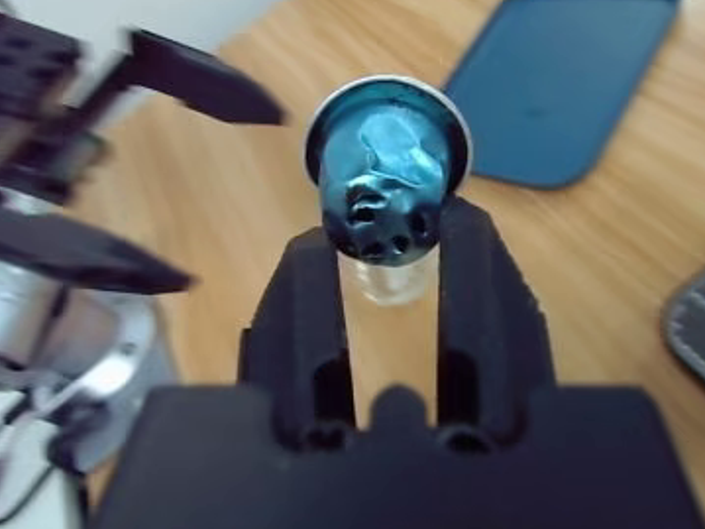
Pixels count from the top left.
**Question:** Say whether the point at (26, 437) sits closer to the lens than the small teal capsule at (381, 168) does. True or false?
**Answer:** false

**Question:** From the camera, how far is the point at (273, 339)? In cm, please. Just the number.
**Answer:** 8.0

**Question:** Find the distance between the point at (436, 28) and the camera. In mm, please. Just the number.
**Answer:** 602

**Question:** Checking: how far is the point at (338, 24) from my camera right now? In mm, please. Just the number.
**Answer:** 689

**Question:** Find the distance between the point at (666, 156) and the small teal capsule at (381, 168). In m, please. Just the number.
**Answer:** 0.374

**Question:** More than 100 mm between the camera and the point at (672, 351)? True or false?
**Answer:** true

